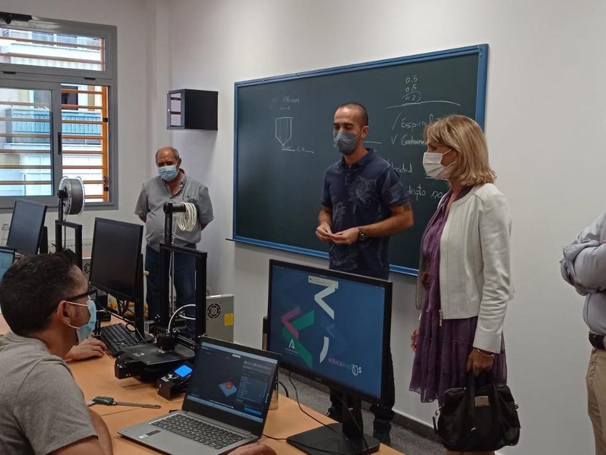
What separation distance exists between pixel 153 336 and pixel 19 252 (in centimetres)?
188

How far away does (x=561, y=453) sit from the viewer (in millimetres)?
2867

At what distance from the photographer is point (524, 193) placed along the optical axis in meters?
2.99

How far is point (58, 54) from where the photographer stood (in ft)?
19.4

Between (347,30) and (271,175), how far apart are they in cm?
119

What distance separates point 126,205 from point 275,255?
2.30 metres

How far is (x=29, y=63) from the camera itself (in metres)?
5.78

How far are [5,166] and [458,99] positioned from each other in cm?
435

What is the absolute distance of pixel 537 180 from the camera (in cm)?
292

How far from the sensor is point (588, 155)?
2.70m

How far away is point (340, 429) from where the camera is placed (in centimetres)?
185

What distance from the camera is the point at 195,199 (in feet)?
16.3

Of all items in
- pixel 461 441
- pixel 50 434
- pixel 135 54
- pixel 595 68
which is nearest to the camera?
pixel 50 434

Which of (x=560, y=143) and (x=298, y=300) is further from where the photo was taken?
(x=560, y=143)

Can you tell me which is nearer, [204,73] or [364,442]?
[364,442]

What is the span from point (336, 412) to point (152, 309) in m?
1.99

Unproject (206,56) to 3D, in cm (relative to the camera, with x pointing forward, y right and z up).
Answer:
(543, -82, 145)

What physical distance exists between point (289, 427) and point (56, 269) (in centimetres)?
80

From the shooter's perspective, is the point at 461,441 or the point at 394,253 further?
the point at 394,253

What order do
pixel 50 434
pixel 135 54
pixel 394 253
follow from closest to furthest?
pixel 50 434 < pixel 394 253 < pixel 135 54

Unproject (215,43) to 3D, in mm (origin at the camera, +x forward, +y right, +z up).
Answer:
(5299, -721, 1522)

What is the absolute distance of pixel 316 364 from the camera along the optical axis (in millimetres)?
1830

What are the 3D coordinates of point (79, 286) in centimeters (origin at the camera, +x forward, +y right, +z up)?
(160, -56, -15)
